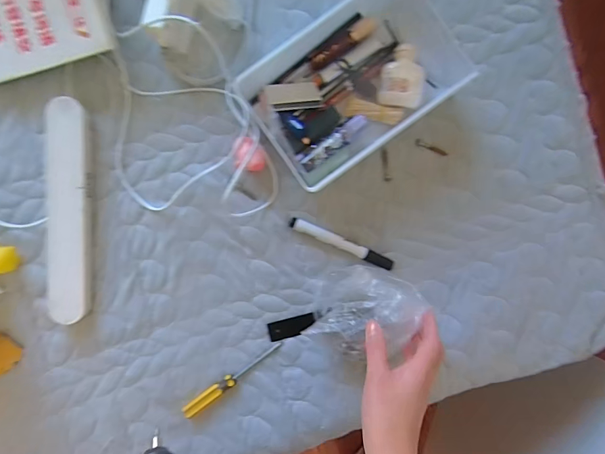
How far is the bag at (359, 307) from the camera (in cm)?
42.5
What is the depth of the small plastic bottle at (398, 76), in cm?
43.9
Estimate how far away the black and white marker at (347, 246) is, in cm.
45.6
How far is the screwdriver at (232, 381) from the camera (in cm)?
45.4
